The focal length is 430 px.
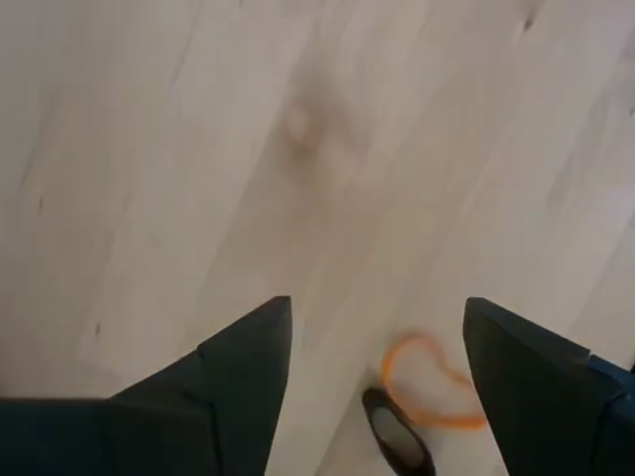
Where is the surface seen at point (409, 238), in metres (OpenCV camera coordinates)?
(0.047, 0.000, 0.217)

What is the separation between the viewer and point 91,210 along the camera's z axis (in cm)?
20.9

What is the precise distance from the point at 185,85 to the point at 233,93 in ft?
0.072

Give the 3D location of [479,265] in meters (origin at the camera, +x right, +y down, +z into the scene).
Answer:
(0.085, 0.014, 0.221)

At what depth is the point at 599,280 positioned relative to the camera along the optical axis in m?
0.226

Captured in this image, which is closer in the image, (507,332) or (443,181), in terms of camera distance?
(507,332)

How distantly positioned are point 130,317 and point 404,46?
0.189 metres

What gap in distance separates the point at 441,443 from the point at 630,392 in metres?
0.203

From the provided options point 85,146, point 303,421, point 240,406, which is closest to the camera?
point 240,406

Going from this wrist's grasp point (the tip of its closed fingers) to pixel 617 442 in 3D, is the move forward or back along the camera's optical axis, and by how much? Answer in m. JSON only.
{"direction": "back", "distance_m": 0.055}

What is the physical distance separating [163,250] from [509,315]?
0.169 metres

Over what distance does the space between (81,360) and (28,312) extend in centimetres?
3.4

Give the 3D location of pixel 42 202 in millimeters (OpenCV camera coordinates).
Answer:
(-129, -17, 207)

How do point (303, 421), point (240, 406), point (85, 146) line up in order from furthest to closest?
point (303, 421)
point (85, 146)
point (240, 406)

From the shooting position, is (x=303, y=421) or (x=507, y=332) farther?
(x=303, y=421)

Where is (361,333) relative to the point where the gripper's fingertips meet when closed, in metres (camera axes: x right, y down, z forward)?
(0.008, 0.030, 0.116)

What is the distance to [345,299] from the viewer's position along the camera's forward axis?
0.221 metres

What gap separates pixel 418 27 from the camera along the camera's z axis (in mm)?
201

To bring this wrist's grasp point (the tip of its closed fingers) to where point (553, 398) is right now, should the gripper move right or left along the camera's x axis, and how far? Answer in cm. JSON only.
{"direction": "right", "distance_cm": 2.3}

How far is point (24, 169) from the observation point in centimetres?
20.5

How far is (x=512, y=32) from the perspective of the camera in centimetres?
20.3

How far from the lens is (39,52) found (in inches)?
7.75

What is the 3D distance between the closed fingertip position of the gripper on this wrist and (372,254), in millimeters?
110

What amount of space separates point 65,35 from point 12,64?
0.089ft

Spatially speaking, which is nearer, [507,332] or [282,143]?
[507,332]

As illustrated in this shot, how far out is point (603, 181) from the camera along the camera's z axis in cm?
21.7

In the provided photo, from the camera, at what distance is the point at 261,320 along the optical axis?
0.089m
